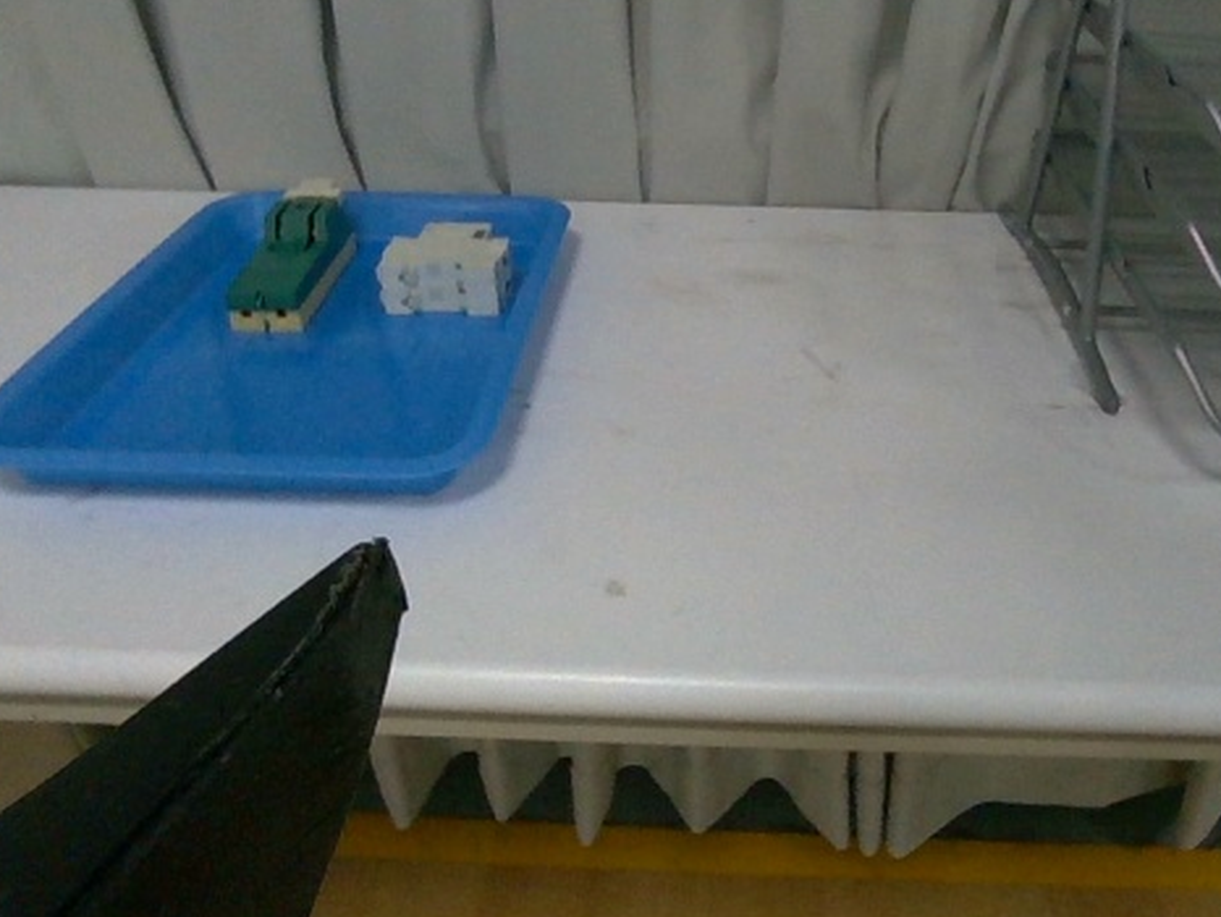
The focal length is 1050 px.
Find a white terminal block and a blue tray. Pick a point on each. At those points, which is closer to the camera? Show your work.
White terminal block: pixel (457, 265), depth ≈ 64.4 cm
Blue tray: pixel (148, 394), depth ≈ 58.4 cm
Compare the depths: 58.4 < 64.4
Closer: blue tray
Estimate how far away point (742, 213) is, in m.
0.81
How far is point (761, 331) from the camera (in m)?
0.65
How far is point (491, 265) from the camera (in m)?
0.64
